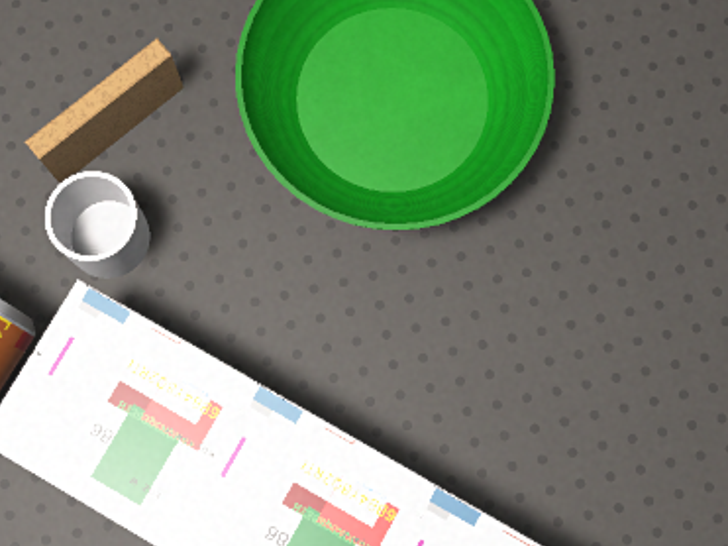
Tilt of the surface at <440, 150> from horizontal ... 0 degrees
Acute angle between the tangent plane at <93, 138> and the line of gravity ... 0 degrees
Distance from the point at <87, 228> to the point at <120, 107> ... 2.1 inches
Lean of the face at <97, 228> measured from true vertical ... 90 degrees
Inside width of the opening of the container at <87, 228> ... 1.2 inches
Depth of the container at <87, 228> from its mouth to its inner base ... 1.6 inches
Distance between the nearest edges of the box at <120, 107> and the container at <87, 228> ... 0.5 inches
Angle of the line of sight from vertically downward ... 10 degrees
